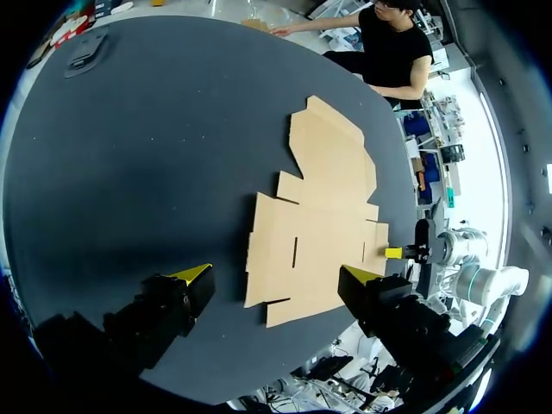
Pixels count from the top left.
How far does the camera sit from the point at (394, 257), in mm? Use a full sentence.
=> The point at (394, 257) appears at a camera distance of 346 mm.
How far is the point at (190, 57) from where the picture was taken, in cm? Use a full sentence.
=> In camera coordinates, the point at (190, 57) has a depth of 18.2 cm.
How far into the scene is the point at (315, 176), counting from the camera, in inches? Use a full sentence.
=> Seen from the camera, the point at (315, 176) lies at a depth of 11.2 in.
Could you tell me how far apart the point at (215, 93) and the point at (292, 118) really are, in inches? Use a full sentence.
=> The distance from the point at (215, 93) to the point at (292, 118) is 5.0 in.
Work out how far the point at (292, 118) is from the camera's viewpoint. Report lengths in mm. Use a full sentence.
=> In this image, the depth of the point at (292, 118) is roughly 271 mm.
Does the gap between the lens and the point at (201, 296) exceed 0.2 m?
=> no
